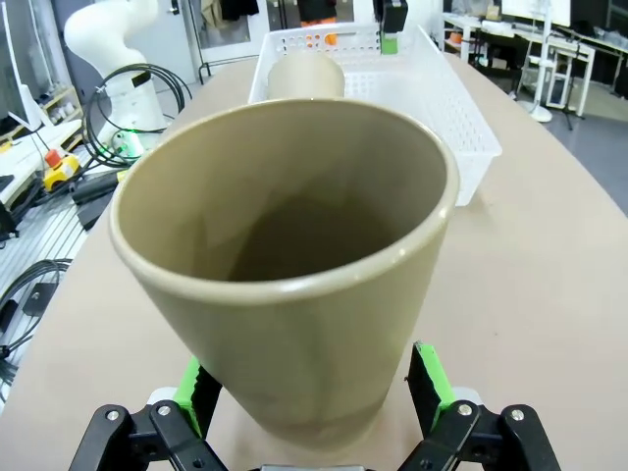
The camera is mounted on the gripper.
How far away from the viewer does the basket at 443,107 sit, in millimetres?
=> 355 millimetres
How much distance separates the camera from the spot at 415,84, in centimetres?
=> 43.1 centimetres
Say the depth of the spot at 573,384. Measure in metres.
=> 0.178 metres
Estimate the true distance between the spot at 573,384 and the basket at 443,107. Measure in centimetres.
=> 30.4 centimetres
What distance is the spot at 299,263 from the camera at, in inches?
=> 5.8 inches
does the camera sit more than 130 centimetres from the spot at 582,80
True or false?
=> True
